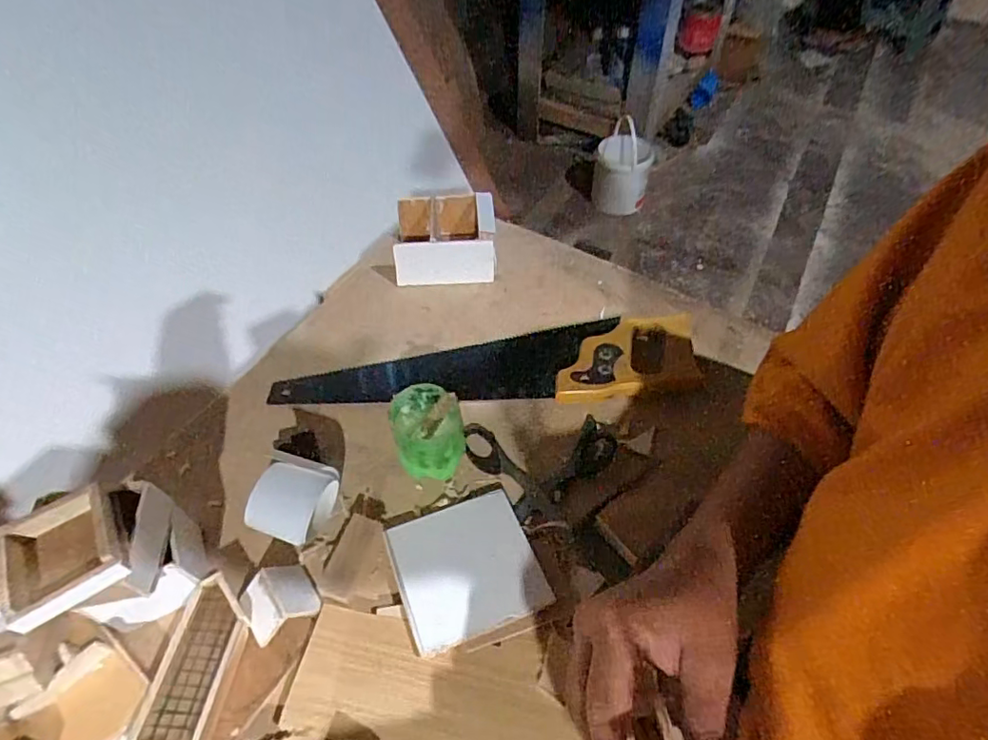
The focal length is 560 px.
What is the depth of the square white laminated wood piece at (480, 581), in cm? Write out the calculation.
Edge pixels: (403, 612), (539, 561)
Physical size ≈ 11.1 cm
Size in the image = √((539 − 403)² + (612 − 561)²) = 145 px
Distance = focal length × physical size / size in the image = 560 × 11.1 / 145 = 42.9 cm
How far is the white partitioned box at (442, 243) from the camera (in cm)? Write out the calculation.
Edge pixels: (392, 246), (495, 246)
Physical size ≈ 12.0 cm
Size in the image = 495 − 392 = 103 px
Distance = focal length × physical size / size in the image = 560 × 12.0 / 103 = 65.2 cm
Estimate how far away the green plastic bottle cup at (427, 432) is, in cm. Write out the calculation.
Edge pixels: (428, 383), (428, 480)
Physical size ≈ 8.1 cm
Size in the image = 480 − 383 = 97 px
Distance = focal length × physical size / size in the image = 560 × 8.1 / 97 = 46.8 cm
